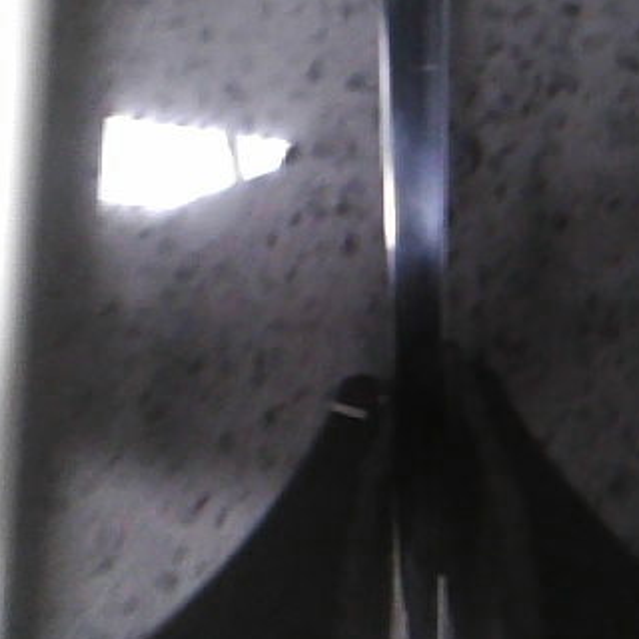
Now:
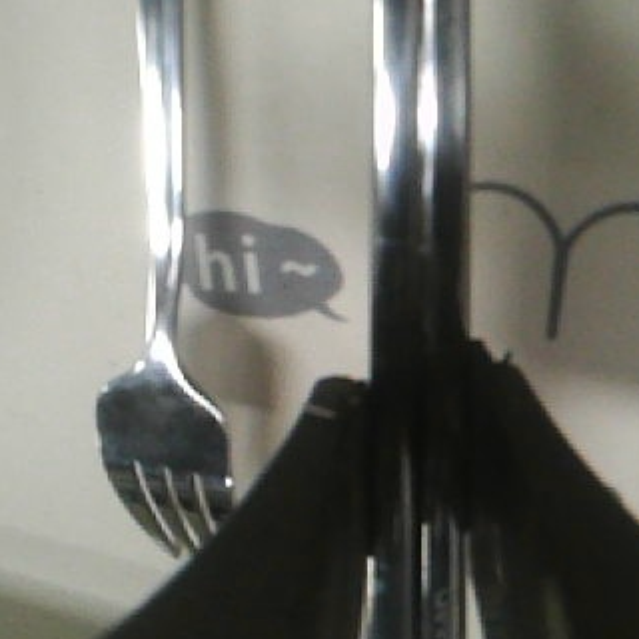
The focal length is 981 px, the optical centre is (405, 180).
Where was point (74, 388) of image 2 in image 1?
out of view
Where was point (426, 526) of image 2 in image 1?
moved
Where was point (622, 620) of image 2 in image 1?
on the gripper
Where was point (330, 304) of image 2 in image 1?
out of view
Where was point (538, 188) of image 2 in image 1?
out of view
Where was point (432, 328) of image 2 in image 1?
moved
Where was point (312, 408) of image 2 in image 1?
on the gripper
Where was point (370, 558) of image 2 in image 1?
on the gripper
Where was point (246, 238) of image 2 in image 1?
out of view
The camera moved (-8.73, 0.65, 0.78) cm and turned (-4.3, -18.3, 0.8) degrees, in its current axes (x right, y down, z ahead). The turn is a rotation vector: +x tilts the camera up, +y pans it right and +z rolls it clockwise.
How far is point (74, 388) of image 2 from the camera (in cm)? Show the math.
Match in image 1: out of view, so can't triangulate
Depth ≈ 18.1 cm
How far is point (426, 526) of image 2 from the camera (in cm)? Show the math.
Match in image 1: it moved, so can't triangulate
Depth ≈ 10.5 cm
